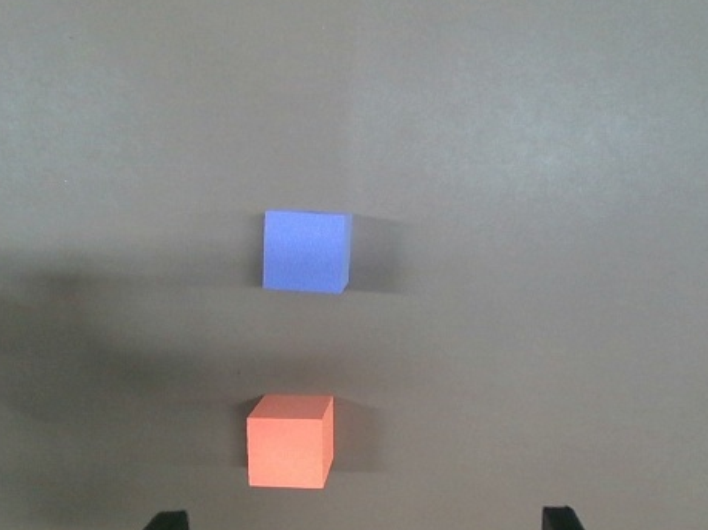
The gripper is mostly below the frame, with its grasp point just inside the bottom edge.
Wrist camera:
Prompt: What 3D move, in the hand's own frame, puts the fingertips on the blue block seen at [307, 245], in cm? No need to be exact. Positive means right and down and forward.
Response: -6, -7, 30

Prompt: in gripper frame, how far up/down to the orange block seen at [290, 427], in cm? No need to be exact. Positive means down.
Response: 8

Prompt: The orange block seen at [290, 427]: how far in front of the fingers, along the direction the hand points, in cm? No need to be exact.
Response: 31

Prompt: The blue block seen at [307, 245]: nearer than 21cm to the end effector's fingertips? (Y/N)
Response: N.

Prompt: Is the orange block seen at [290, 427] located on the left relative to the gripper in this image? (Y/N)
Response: Y.

